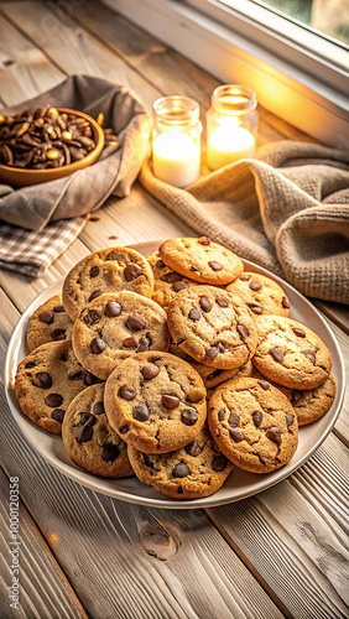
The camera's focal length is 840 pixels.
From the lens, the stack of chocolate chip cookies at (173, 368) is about 26 inches away.
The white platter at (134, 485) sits 25 inches from the camera.
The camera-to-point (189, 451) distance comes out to 26 inches.
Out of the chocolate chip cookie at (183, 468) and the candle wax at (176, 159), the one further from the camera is the candle wax.
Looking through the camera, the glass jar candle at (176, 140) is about 40 inches away.
